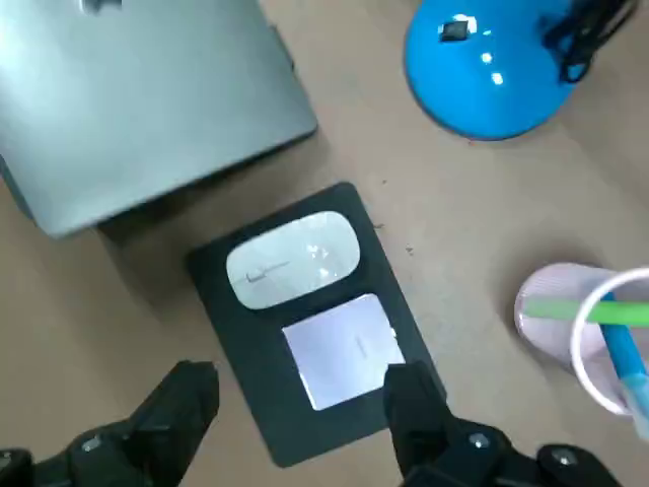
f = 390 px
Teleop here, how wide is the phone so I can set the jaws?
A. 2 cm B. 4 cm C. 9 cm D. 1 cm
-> C
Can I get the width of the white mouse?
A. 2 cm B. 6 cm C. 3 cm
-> B
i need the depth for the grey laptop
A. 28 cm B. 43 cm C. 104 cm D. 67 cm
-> A
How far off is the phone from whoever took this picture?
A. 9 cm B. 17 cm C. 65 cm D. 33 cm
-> D
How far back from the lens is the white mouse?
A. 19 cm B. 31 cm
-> B
